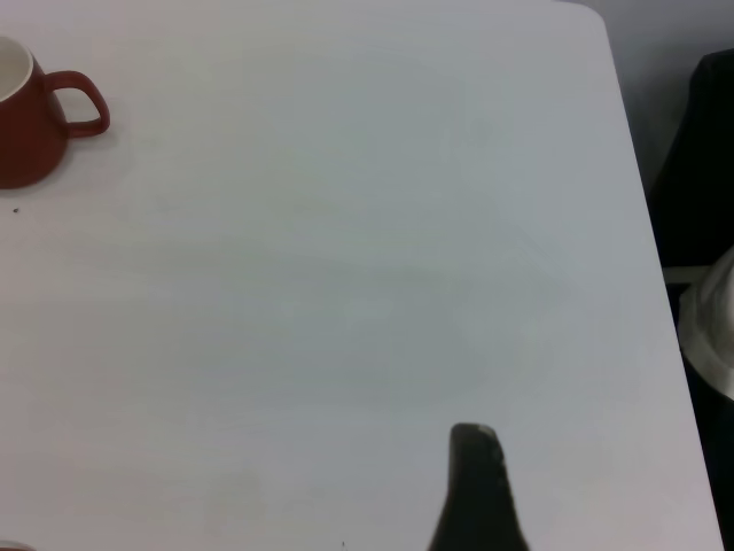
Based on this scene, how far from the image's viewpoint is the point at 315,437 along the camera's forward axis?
465 mm

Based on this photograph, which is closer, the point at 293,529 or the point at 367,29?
the point at 293,529

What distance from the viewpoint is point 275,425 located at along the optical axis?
467mm

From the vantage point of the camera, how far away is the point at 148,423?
462 millimetres

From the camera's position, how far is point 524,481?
0.462 metres

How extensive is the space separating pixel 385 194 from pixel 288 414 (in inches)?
7.98

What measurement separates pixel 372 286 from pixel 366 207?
74mm

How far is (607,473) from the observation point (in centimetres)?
46.9

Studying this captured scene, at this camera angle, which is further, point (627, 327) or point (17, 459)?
point (627, 327)

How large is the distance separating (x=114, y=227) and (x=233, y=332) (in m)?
0.129

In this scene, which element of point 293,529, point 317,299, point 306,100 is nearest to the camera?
point 293,529

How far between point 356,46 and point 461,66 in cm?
10.0

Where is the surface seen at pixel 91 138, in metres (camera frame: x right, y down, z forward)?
(-0.220, -0.117, 0.575)

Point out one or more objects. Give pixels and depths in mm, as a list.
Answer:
- red cup [23, 127]: 502 mm

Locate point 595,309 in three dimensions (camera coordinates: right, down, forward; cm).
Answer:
(17.8, 2.1, 53.2)

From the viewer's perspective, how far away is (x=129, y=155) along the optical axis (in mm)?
570

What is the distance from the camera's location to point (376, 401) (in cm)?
48.1

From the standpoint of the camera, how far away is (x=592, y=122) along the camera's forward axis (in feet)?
2.067
